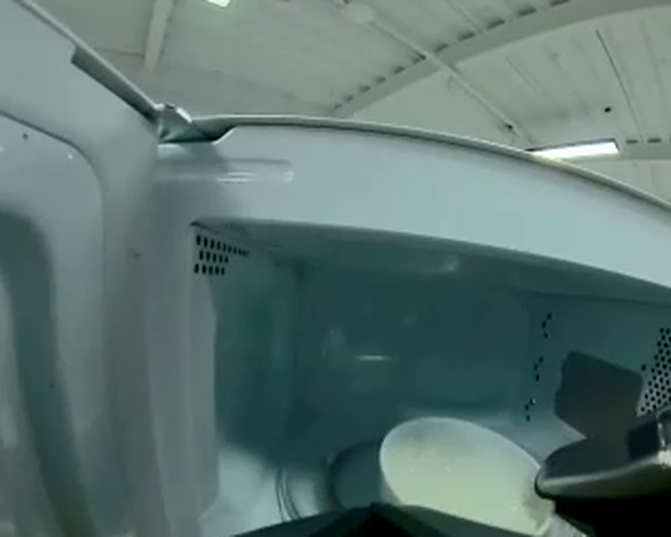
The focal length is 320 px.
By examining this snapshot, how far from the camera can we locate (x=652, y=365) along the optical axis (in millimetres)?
163

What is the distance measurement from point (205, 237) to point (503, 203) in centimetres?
10.4

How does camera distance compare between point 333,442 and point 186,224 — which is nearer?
point 186,224

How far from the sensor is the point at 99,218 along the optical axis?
73 millimetres

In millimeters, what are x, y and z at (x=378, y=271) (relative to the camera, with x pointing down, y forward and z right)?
(3, 365, 48)

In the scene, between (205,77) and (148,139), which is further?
(205,77)

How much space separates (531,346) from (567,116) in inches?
135.78

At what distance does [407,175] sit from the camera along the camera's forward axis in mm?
100

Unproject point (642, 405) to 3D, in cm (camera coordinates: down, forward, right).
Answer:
(9.1, 16.2, 23.0)

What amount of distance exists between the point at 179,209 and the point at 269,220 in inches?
1.22

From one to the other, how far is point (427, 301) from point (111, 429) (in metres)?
0.34

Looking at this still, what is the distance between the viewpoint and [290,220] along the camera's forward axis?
103 mm

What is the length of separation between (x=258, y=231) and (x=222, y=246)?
23mm

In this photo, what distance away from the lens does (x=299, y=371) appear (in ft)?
1.20

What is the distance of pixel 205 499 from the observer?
117 mm

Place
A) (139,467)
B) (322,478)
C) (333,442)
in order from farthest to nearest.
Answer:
(333,442)
(322,478)
(139,467)

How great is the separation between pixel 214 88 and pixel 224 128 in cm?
337.0

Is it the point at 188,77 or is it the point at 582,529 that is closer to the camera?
the point at 582,529

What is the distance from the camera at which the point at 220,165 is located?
0.10 meters

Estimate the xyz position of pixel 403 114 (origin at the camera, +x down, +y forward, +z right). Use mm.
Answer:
(-1605, 3219, 663)

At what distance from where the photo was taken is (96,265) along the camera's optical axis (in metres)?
0.07

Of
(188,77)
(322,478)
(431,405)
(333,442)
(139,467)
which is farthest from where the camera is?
(188,77)

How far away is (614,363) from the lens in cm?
20.4
